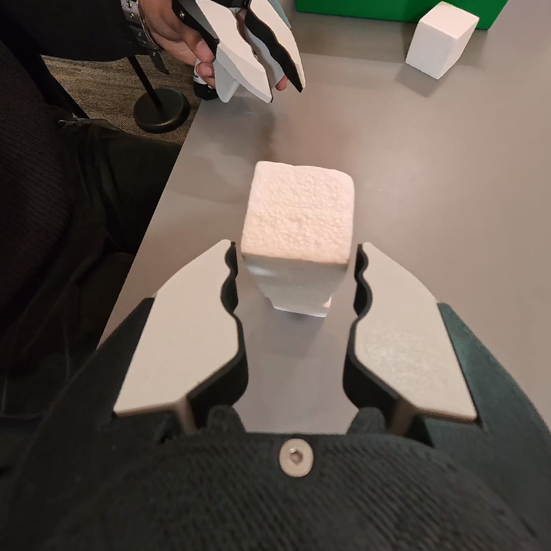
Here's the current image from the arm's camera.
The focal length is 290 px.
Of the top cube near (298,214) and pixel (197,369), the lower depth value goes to pixel (197,369).
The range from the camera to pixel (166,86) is 1.338 metres.
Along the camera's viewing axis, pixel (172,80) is 1.346 metres out.
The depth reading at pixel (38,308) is 0.339 metres.
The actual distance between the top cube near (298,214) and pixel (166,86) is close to 1.572 metres.
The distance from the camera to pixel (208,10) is 0.227 metres.
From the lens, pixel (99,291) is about 0.362 metres away.
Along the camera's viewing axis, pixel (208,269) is 0.108 metres out.
